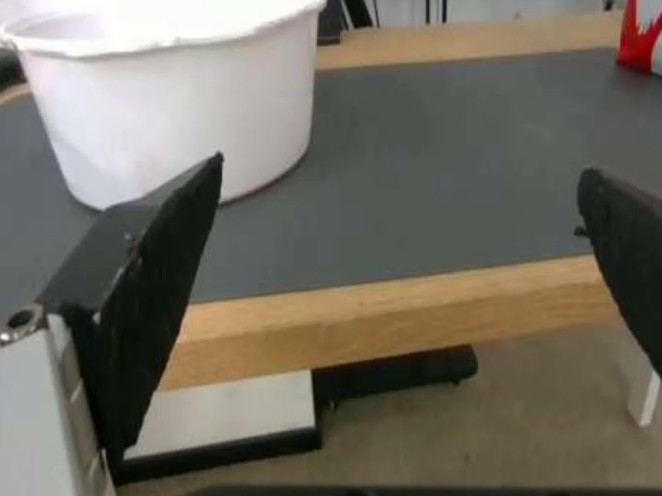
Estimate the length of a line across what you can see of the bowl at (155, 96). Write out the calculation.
Physical size ≈ 18.4 cm
Edges: (36, 105), (314, 86)
Size in the image = √((314 - 36)² + (105 - 86)²) = 279 px
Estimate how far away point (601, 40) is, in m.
0.690
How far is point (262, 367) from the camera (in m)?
0.245
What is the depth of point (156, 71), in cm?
26.9
